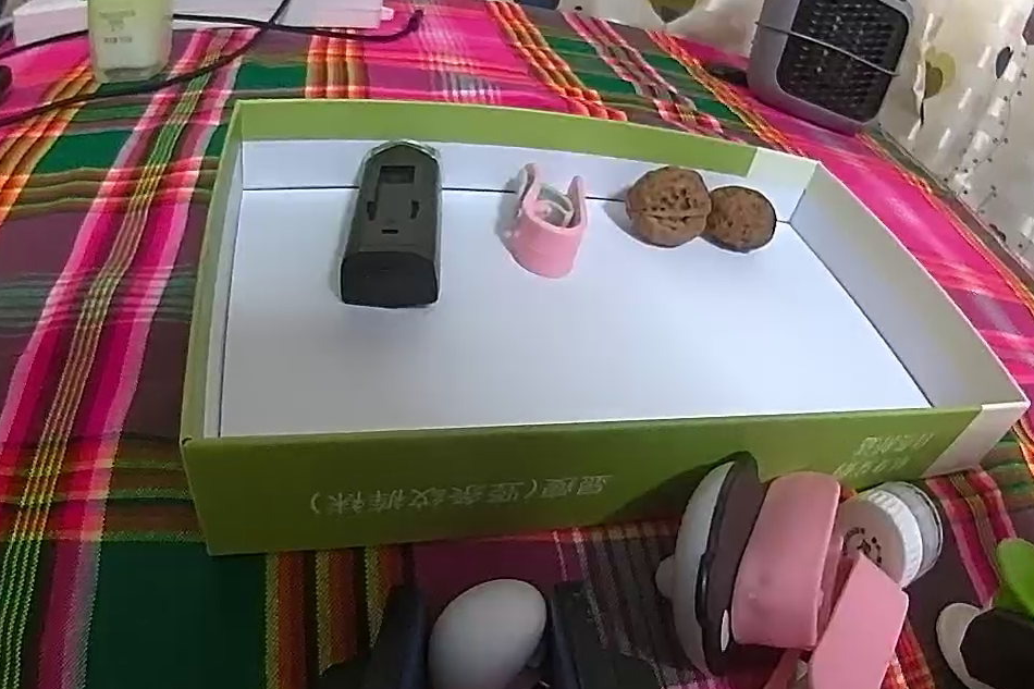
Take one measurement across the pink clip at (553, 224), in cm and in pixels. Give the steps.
True size: about 2.1 cm
Edges: (516, 215), (583, 232)
Size in the image = sqrt((583 - 516)^2 + (232 - 215)^2) = 69 px
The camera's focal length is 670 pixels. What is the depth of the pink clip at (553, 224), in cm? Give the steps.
Distance = focal length * true size / size in the image = 670 * 2.1 / 69 = 20.4 cm
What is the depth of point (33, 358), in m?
0.151
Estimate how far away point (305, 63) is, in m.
0.303
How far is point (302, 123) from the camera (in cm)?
19.8
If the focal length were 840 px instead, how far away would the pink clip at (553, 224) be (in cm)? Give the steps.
Distance = focal length * true size / size in the image = 840 * 2.1 / 69 = 25.6 cm
